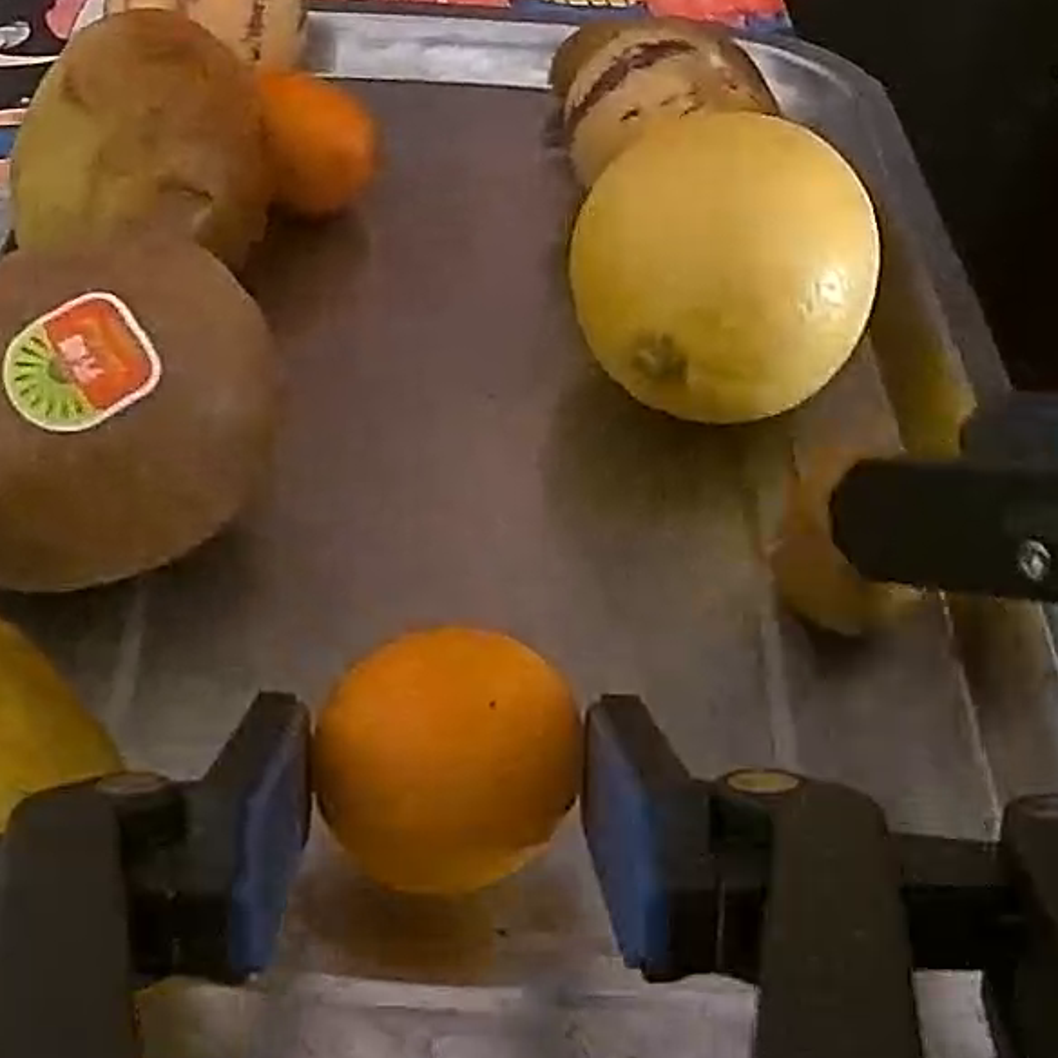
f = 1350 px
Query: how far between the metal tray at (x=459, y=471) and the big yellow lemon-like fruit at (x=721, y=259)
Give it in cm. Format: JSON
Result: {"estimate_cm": 5.8}
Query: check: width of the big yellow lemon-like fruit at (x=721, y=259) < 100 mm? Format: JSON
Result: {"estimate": true}
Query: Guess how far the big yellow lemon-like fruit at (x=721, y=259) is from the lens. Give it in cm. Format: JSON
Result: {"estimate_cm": 21.6}
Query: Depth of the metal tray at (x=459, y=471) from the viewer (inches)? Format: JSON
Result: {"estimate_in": 9.1}
